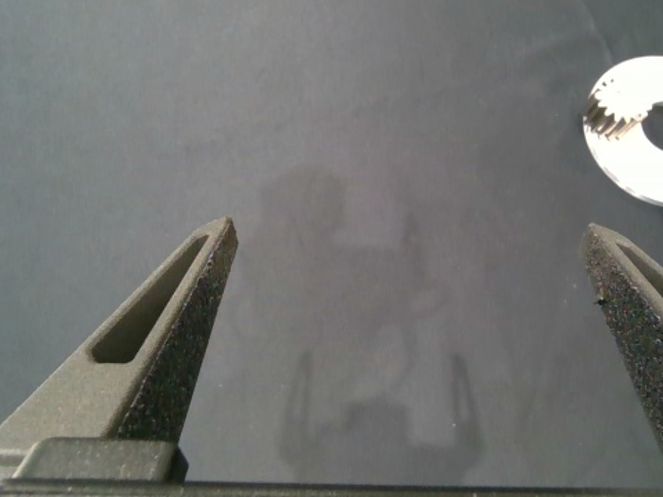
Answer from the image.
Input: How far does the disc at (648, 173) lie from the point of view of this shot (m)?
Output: 0.321 metres
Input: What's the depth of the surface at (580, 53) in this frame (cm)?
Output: 35.9 centimetres
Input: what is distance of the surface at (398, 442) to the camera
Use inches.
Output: 11.3 inches
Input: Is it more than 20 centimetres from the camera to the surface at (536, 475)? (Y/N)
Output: Y
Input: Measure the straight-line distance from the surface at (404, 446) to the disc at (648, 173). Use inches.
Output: 10.7 inches
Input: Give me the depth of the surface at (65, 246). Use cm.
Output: 34.1 centimetres
